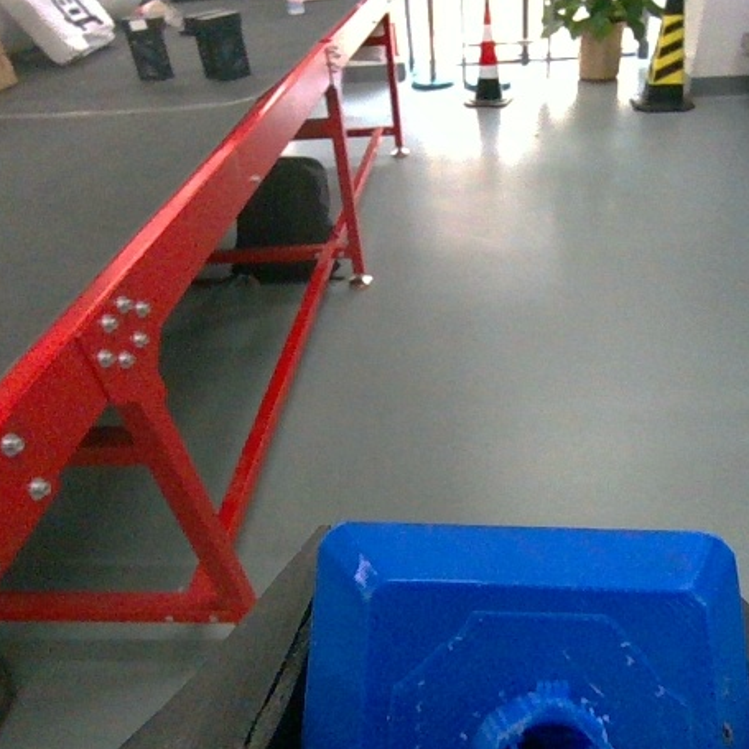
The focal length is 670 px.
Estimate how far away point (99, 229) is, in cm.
88.9
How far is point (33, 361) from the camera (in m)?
0.632
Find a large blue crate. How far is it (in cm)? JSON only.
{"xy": [471, 644], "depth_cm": 6.3}
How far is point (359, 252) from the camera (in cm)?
230.3
